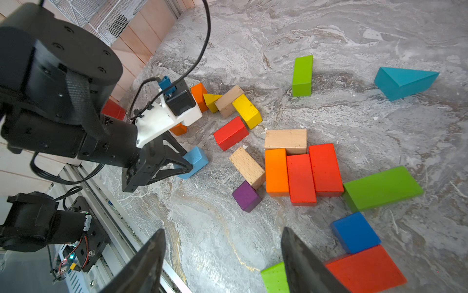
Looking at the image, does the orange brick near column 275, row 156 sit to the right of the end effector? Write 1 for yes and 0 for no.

1

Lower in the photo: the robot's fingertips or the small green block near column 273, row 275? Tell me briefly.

The small green block near column 273, row 275 is lower in the photo.

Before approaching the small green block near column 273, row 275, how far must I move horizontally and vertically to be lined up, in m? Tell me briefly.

About 0.056 m to the right and 0.122 m down.

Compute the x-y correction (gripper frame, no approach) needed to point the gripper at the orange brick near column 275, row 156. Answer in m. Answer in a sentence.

To center the orange brick near column 275, row 156 on the tool axis, the gripper moves 0.073 m to the right and 0.034 m down.

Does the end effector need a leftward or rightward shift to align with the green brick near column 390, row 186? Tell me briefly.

Right for the green brick near column 390, row 186.

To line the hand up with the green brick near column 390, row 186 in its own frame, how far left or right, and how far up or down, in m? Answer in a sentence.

To line the gripper up with the green brick near column 390, row 186 in its own frame, it should move 0.178 m to the right and 0.028 m down.

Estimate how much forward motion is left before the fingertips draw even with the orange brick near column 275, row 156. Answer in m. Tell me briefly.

Around 0.147 m to go.

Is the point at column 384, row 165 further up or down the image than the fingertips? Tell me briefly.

In the image, the point at column 384, row 165 appears further up.

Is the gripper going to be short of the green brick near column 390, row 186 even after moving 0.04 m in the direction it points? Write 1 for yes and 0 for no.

1

